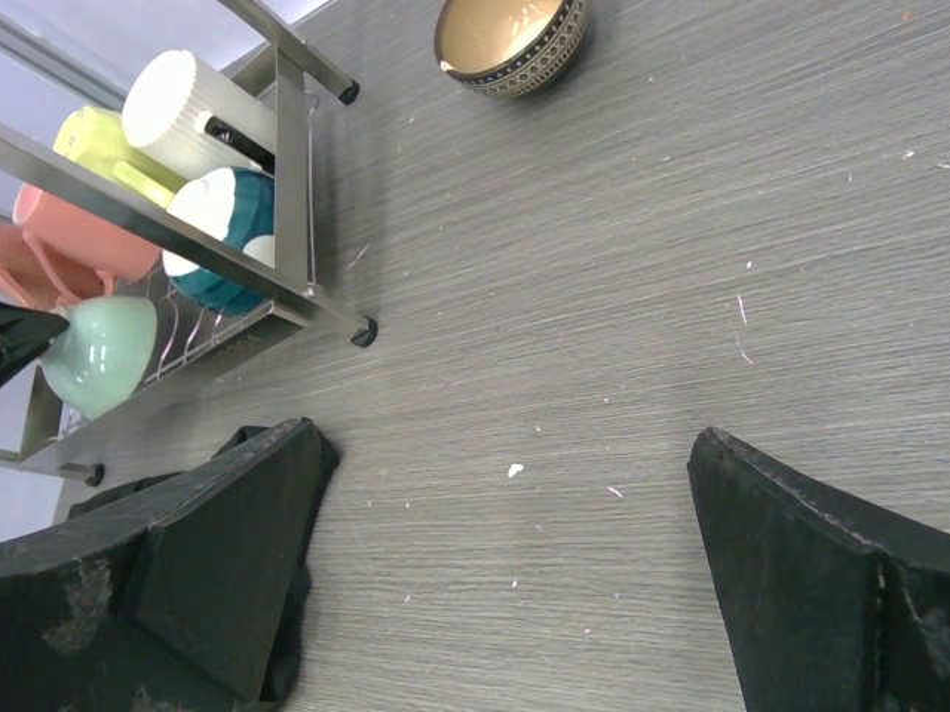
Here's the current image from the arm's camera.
Prompt: If we cropped this photo down to only its right half, would the mug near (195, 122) still be in it?
Response: no

Prompt: Which half of the photo would a careless crop have to discard to lose the mug, left or right?
Response: left

